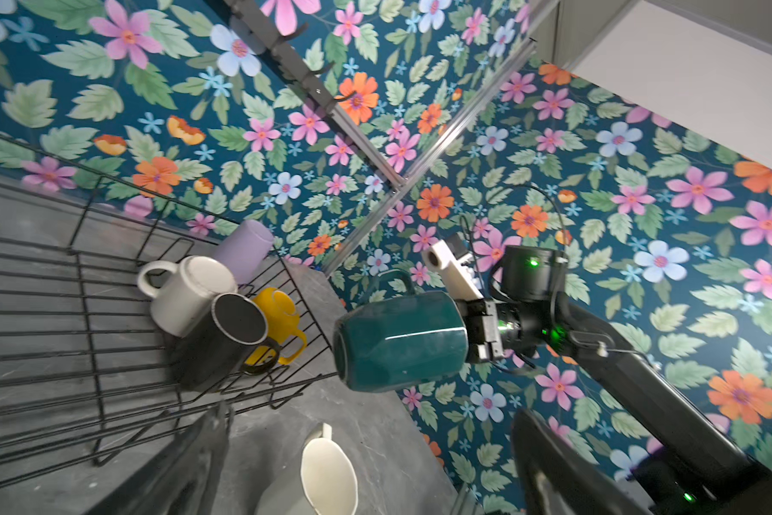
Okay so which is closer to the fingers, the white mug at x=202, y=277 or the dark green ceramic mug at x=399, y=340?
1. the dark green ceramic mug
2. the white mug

1

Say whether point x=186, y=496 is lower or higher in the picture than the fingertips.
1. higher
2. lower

2

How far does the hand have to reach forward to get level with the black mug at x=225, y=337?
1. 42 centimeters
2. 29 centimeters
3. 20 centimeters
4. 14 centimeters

3

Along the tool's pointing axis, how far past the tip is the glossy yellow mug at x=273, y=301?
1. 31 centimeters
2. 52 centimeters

1

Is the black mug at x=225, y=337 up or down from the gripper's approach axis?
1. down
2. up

1

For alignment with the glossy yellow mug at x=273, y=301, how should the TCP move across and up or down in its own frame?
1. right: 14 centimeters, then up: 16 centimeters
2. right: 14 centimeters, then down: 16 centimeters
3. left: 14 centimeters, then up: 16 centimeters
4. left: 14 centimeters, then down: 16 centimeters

4

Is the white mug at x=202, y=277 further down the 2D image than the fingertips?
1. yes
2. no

2

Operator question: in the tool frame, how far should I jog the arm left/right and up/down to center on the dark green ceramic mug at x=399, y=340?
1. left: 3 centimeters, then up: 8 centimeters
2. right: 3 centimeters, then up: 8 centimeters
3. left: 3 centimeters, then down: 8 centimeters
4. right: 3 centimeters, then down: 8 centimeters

4

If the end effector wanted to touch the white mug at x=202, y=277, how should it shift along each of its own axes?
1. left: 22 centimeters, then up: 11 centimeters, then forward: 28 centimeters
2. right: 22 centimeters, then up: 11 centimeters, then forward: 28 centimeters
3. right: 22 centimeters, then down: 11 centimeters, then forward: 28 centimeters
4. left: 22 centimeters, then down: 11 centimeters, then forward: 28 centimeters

4

